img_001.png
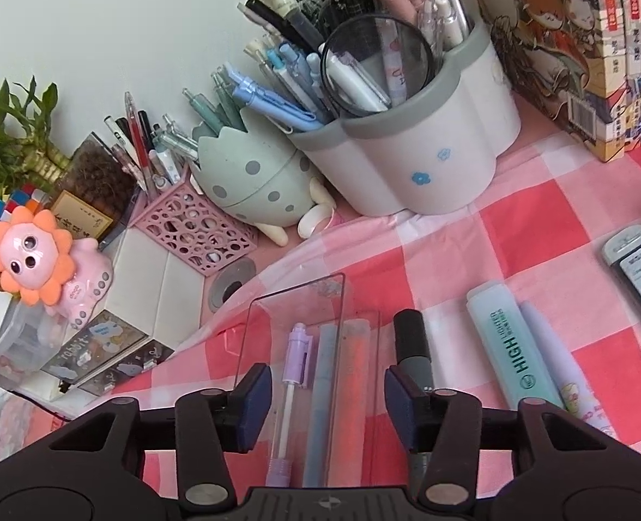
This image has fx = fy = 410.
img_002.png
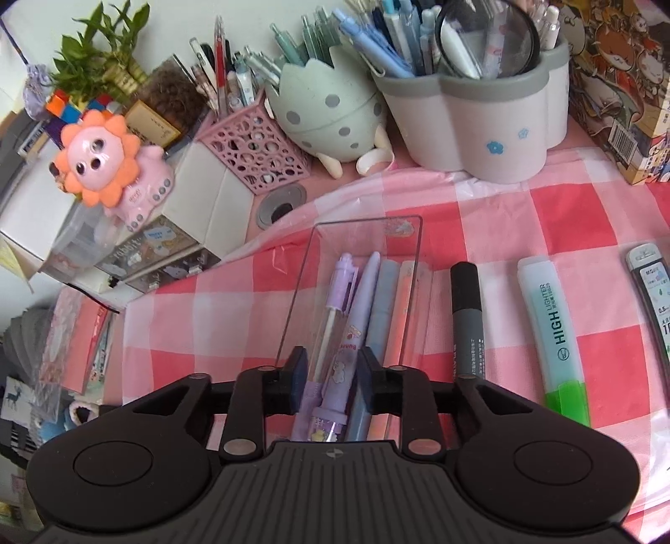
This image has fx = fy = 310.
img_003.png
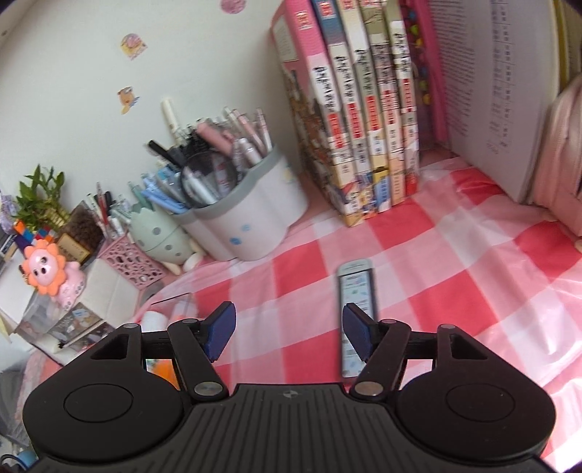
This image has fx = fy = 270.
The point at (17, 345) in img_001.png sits 10.8 in from the camera.
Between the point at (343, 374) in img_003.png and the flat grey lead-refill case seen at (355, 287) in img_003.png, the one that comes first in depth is the point at (343, 374) in img_003.png.
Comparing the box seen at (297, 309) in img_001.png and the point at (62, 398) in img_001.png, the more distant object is the point at (62, 398) in img_001.png.
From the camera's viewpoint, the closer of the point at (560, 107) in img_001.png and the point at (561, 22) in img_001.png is the point at (561, 22) in img_001.png.
